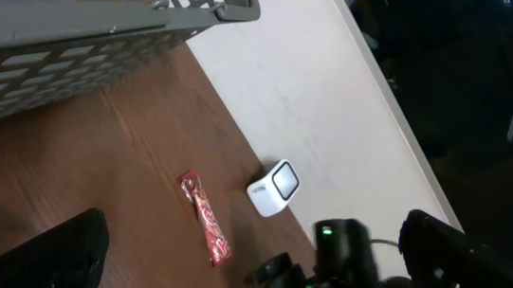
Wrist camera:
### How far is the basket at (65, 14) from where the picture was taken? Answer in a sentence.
The basket sits about 12.3cm away.

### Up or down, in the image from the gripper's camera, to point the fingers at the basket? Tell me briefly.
Should be up.

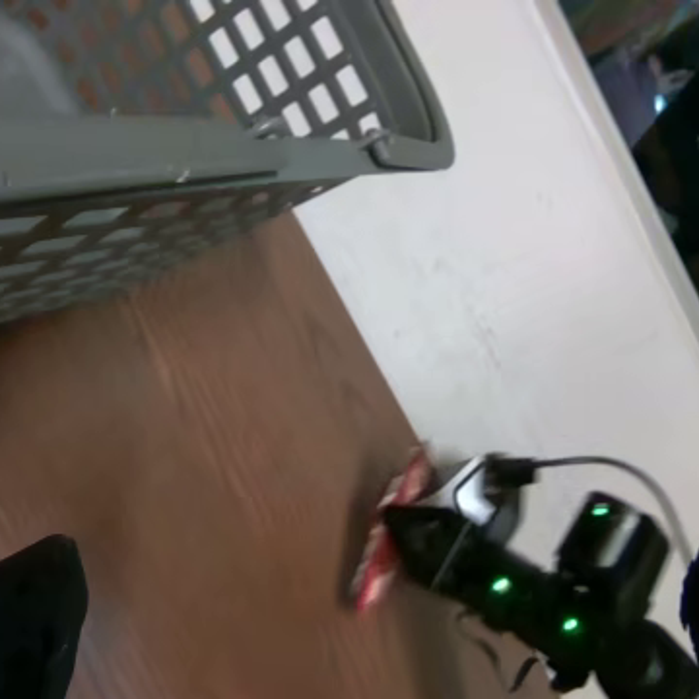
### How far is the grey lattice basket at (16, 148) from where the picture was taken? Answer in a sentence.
The grey lattice basket sits about 10.6cm away.

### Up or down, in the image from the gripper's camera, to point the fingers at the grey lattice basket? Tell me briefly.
Should be up.

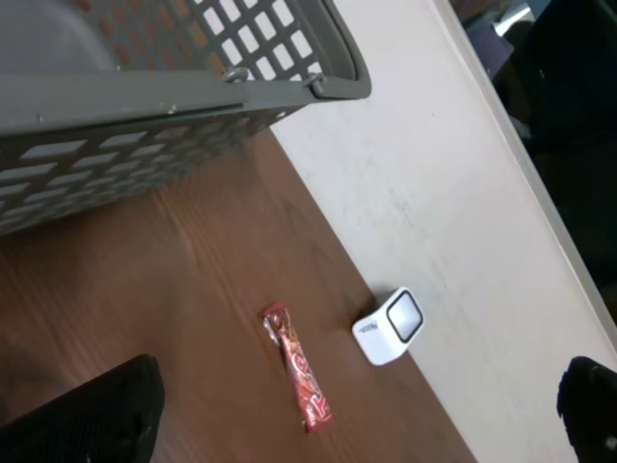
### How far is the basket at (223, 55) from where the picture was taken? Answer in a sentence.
The basket sits about 43.5cm away.

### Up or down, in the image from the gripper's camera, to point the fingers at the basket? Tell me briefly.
Should be up.

